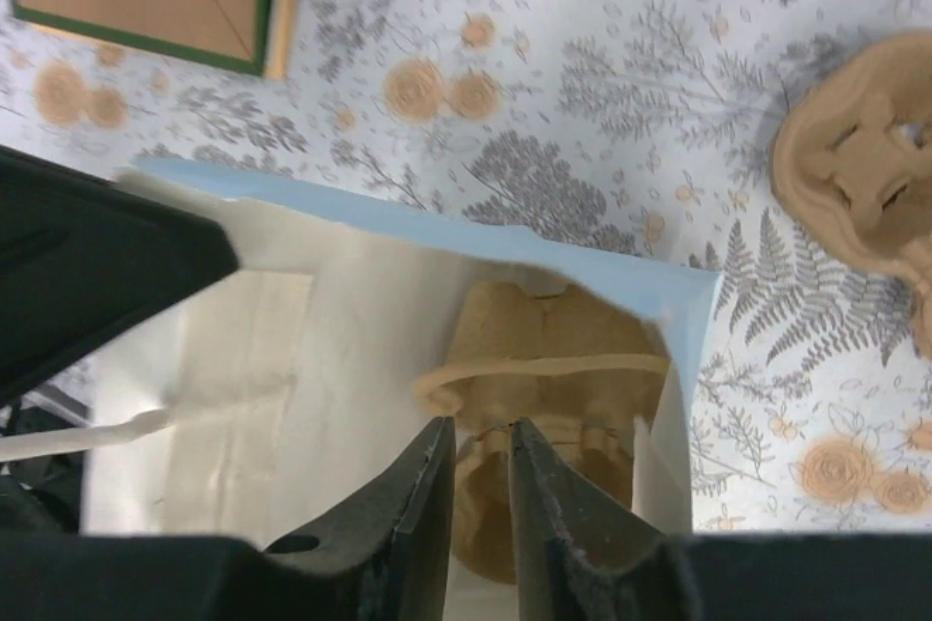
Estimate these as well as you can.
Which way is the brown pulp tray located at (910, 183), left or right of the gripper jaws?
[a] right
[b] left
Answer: a
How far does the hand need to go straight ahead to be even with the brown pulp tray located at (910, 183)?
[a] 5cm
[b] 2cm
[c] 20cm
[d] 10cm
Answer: c
